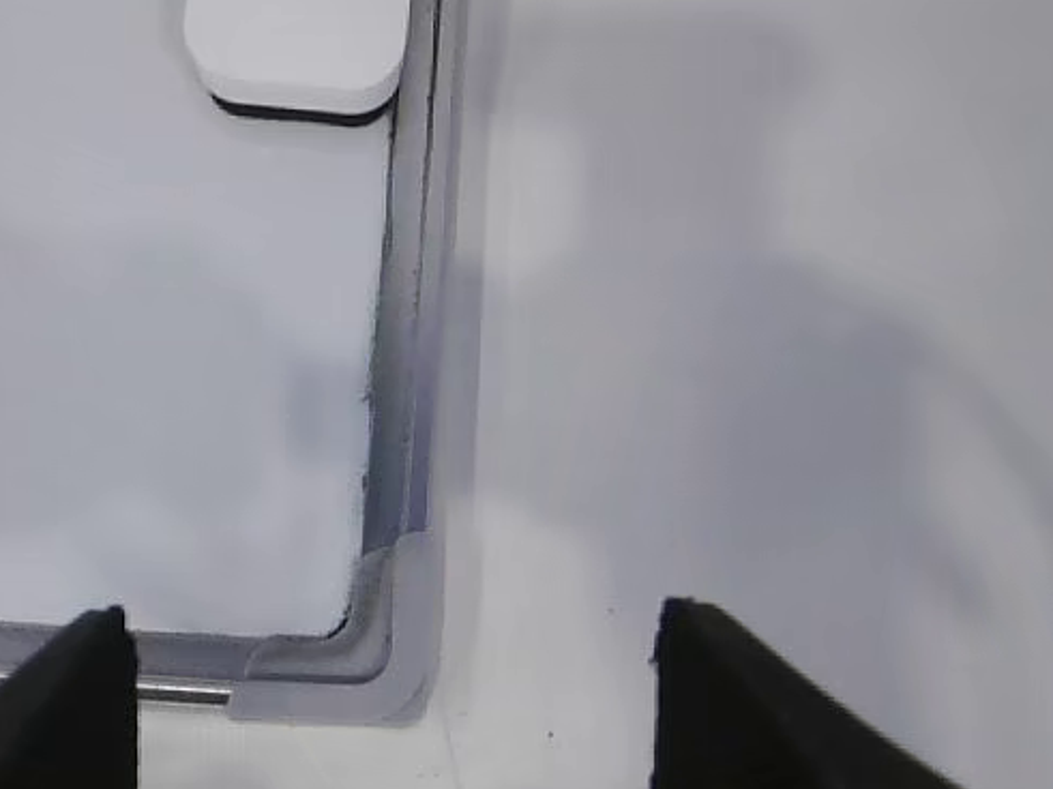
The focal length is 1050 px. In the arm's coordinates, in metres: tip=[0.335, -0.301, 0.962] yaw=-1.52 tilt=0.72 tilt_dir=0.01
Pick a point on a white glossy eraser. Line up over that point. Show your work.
White glossy eraser: at (277, 41)
Going straight down, the gripper lands at: (362, 720)
Gap right in the picture ≈ -0.024 m
Gap up in the picture ≈ 0.181 m
Picture right, in the arm's axes = (cos(yaw), sin(yaw)) = (cos(-1.52), sin(-1.52)) = (0.051, -0.999)
Picture up, in the arm's axes = (-sin(yaw), cos(yaw)) = (0.999, 0.051)
Move = gap right × picture right + gap up × picture up = -0.024 × (0.051, -0.999) + 0.181 × (0.999, 0.051) = (0.180, 0.033) m
New position = tip + move = (0.335, -0.301) + (0.180, 0.033) = (0.515, -0.268) m
Length of the move = √(0.180² + 0.033²) = 0.183 m
Already lined up (within 0.02 m)? 0.183 ≥ 0.02, so no
